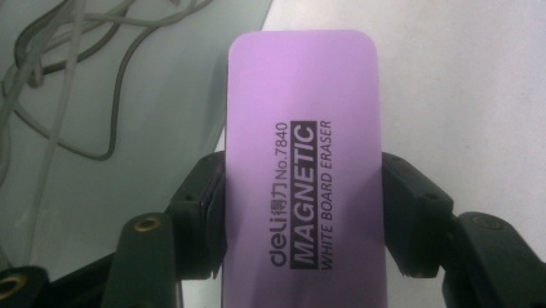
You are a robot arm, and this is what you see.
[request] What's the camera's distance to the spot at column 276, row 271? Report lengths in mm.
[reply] 76 mm.
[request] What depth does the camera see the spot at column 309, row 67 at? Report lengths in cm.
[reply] 8.2 cm.
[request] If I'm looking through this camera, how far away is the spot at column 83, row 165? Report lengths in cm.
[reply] 7.5 cm.
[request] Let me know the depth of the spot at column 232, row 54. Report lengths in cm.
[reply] 8.2 cm.
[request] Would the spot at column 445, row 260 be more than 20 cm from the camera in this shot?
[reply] No.
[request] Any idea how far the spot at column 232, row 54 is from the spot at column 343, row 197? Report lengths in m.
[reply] 0.052 m.
